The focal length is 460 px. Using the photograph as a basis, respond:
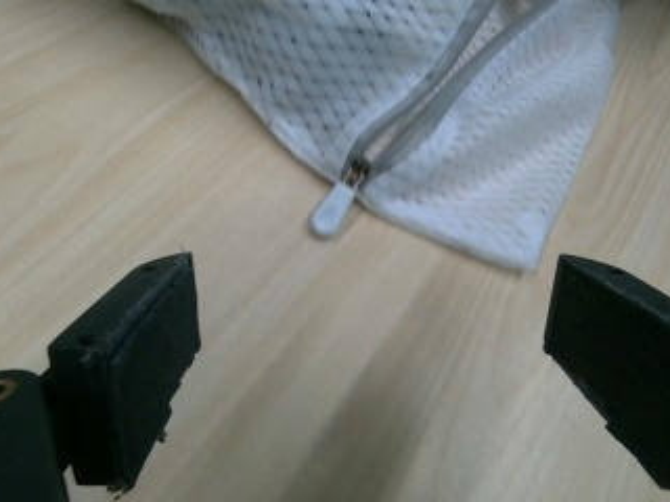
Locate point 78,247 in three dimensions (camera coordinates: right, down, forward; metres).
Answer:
(-0.083, -0.001, 0.146)

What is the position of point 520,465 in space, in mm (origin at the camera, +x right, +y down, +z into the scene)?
(53, 62, 130)

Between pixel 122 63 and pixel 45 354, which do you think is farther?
pixel 122 63

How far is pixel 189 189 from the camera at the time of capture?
16.3 centimetres

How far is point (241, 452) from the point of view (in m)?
0.12

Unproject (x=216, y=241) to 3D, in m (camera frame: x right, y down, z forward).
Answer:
(-0.040, -0.003, 0.154)

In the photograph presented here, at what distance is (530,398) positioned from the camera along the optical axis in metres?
0.14

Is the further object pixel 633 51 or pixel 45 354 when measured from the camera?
pixel 633 51

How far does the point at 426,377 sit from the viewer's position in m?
0.14

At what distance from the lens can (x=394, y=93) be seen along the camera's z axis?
0.581ft

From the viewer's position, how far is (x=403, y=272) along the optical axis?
6.18 inches

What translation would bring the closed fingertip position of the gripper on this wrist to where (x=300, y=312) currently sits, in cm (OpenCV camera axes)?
(-2.0, 1.2, 3.1)

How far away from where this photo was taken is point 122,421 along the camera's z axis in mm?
65

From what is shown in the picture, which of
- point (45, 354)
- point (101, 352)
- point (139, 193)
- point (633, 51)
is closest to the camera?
point (101, 352)

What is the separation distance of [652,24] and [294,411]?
294 mm

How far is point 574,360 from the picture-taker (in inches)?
3.45

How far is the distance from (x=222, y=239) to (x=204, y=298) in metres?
0.02

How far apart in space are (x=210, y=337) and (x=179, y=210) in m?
0.05

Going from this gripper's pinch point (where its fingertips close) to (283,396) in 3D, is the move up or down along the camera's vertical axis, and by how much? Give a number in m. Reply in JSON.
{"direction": "down", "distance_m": 0.035}

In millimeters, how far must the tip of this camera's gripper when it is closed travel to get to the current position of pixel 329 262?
44

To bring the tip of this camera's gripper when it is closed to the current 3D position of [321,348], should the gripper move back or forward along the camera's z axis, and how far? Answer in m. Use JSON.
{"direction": "forward", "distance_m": 0.027}

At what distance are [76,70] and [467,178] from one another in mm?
166

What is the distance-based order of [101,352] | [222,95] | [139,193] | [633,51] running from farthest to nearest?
[633,51]
[222,95]
[139,193]
[101,352]

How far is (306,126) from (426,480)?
130mm

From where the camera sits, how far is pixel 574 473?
13.1cm

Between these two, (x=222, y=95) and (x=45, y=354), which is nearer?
(x=45, y=354)
